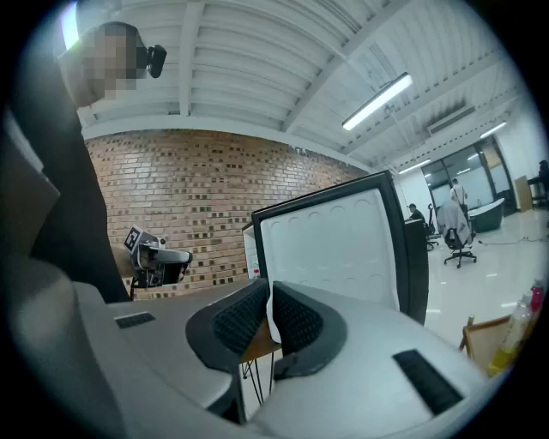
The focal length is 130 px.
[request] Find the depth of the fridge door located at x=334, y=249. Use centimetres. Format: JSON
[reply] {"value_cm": 30.2}
